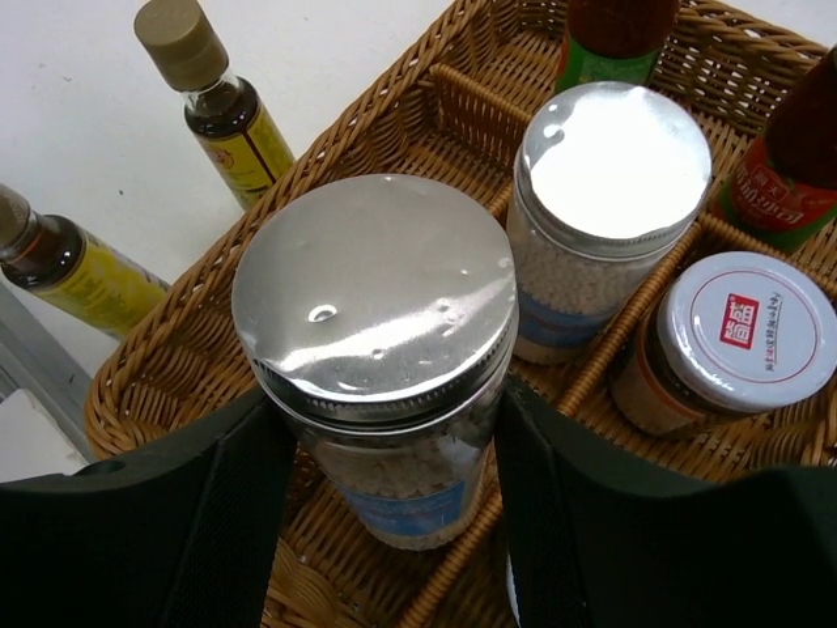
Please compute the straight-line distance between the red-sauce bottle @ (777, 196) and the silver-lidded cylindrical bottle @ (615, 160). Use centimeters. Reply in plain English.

As the crow flies, the red-sauce bottle @ (777, 196) to the silver-lidded cylindrical bottle @ (615, 160) is 13.5 centimetres.

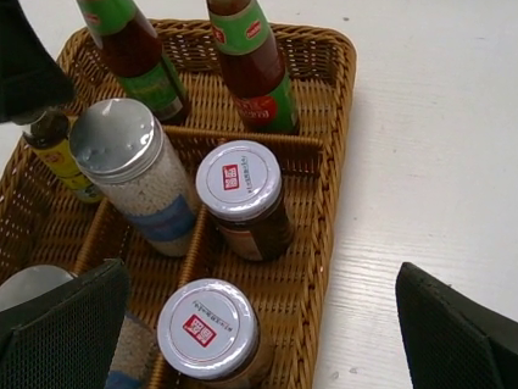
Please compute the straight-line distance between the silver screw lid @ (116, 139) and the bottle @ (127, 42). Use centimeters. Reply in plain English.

As the crow flies, the silver screw lid @ (116, 139) to the bottle @ (127, 42) is 12.7 centimetres.

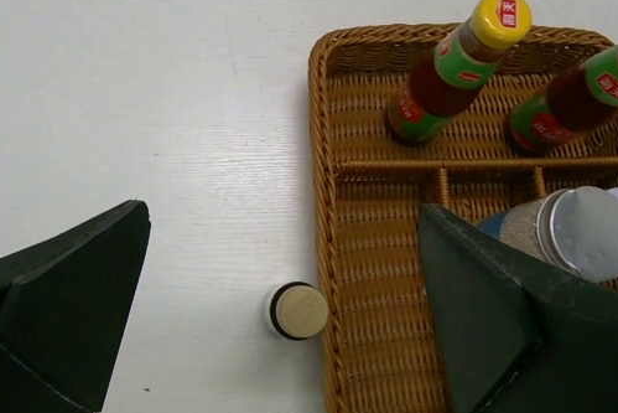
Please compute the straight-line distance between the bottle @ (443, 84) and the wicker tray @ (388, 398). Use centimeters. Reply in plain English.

As the crow flies, the bottle @ (443, 84) to the wicker tray @ (388, 398) is 25.4 centimetres.

